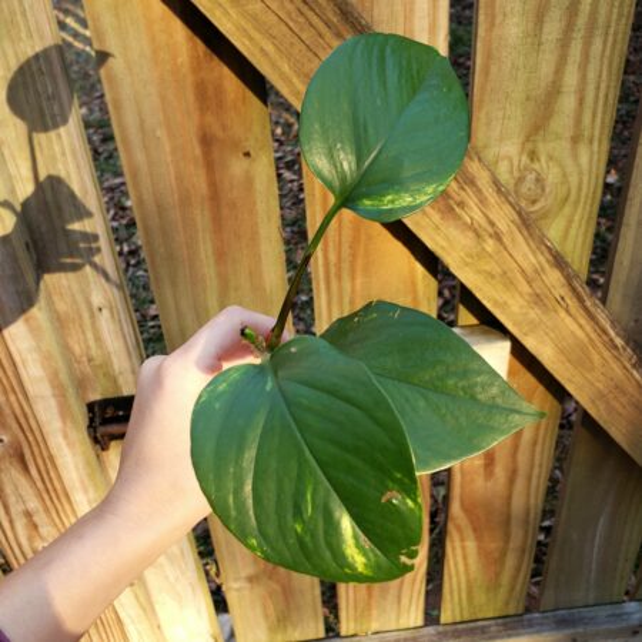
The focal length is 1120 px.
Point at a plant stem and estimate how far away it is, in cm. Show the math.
Position in the image: (298, 276)
Endpoints: (268, 351), (337, 200)
Size in pixels = sqrt((337 - 268)^2 + (351 - 200)^2) = 166 px
Physical size: about 8.5 cm
Depth = focal length * physical size / size in pixels = 1120 * 8.5 / 166 = 57.3 cm
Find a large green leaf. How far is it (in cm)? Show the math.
Position in the image: (308, 465)
Endpoints: (231, 368), (400, 574)
Size in pixels = sqrt((400 - 231)^2 + (574 - 368)^2) = 266 px
Physical size: about 12.0 cm
Depth = focal length * physical size / size in pixels = 1120 * 12.0 / 266 = 50.5 cm
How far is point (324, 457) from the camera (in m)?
0.502
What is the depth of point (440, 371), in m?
0.582
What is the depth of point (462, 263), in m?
0.816
